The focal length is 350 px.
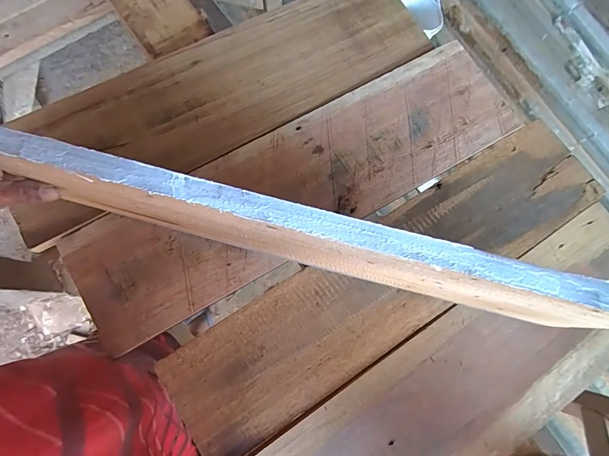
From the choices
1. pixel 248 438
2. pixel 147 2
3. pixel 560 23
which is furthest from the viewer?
pixel 560 23

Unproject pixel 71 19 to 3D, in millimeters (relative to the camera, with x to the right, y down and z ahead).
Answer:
(-404, -363, 611)

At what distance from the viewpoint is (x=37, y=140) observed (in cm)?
30.4

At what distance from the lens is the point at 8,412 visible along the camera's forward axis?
225 mm

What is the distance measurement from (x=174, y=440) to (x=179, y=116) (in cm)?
41.9

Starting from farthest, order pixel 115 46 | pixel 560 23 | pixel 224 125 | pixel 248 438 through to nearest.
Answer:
pixel 115 46 → pixel 560 23 → pixel 224 125 → pixel 248 438

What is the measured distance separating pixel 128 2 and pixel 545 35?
4.259ft

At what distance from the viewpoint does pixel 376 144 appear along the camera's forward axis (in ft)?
1.723

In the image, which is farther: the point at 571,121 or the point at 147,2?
the point at 571,121

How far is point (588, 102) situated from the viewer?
3.912 feet

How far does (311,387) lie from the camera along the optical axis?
1.453 feet

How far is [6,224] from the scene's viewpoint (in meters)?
1.332

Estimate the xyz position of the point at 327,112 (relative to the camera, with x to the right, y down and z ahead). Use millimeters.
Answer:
(34, -174, 532)

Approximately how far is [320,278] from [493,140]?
0.338m

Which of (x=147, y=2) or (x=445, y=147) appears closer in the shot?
(x=445, y=147)

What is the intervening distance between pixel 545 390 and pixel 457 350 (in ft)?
0.413

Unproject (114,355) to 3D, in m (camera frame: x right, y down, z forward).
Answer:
(-0.238, 0.159, 0.441)

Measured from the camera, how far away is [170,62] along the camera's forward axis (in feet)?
1.756

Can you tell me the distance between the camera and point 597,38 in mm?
1168

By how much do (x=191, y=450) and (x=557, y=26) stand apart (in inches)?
61.28

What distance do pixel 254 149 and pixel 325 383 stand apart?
0.331m

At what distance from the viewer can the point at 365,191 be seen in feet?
1.664

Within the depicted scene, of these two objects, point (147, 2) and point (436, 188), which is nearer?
point (436, 188)
